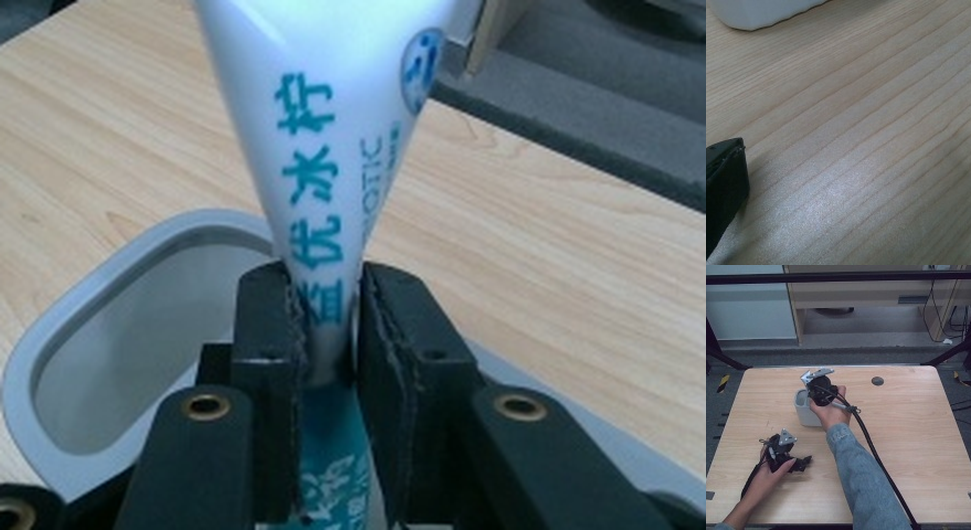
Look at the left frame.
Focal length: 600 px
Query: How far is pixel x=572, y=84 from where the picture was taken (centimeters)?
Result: 143.8 cm.
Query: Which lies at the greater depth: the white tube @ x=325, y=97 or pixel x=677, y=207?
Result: Pixel x=677, y=207.
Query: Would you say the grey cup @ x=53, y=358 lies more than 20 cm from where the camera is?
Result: No.
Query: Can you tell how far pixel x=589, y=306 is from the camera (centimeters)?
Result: 29.0 cm.
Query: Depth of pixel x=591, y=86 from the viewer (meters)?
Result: 1.439 m.
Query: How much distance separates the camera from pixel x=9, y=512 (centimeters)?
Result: 5.5 cm.
